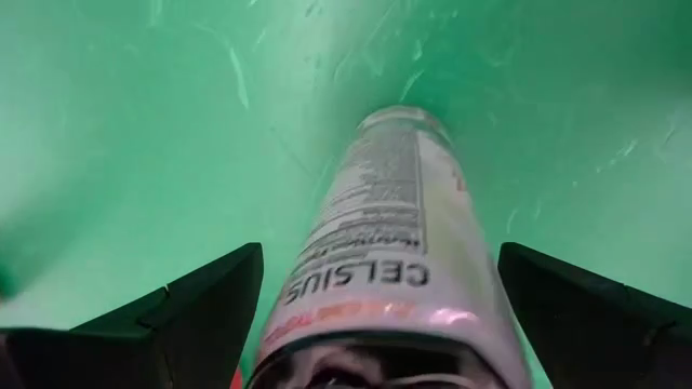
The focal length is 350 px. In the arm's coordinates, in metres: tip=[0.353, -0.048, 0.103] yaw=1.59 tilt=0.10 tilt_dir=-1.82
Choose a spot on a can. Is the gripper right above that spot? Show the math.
Can: pixel (383, 325)
Where the gripper would land: (381, 259)
Error right in the picture ≈ 0.001 m
Error up in the picture ≈ 0.010 m (measured in the arm's xy plane; from this camera angle, the point appears below the landing spot)
Picture right, in the arm's axes = (cos(yaw), sin(yaw)) = (cos(1.59), sin(1.59)) = (-0.019, 1.000)
Picture up, in the arm's axes = (-sin(yaw), cos(yaw)) = (-1.000, -0.019)
Move = error right × picture right + error up × picture up = 0.001 × (-0.019, 1.000) + 0.010 × (-1.000, -0.019) = (-0.010, 0.001) m
Target = tip + move = (0.353, -0.048) + (-0.010, 0.001) = (0.343, -0.047) m
Length of the move = √((-0.010)² + 0.001²) = 0.010 m
Lined up (within 0.02 m)? 0.010 < 0.02, so yes
